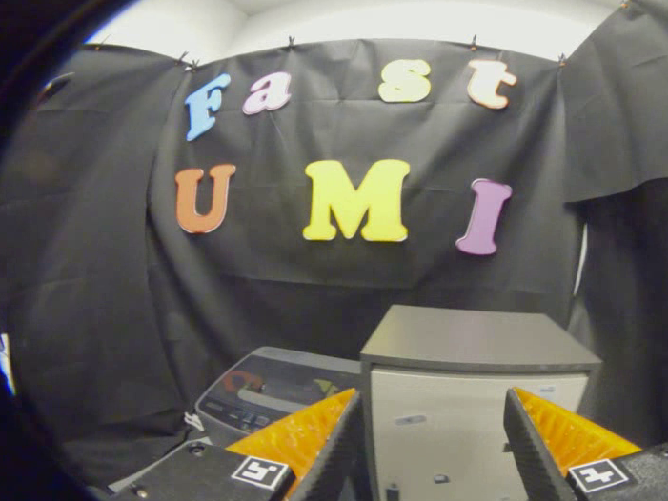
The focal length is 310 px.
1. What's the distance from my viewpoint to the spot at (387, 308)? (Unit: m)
The spot at (387, 308) sits about 1.010 m away.
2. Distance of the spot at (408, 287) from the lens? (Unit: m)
Roughly 0.982 m from the viewpoint.
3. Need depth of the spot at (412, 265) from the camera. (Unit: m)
That's 0.974 m.
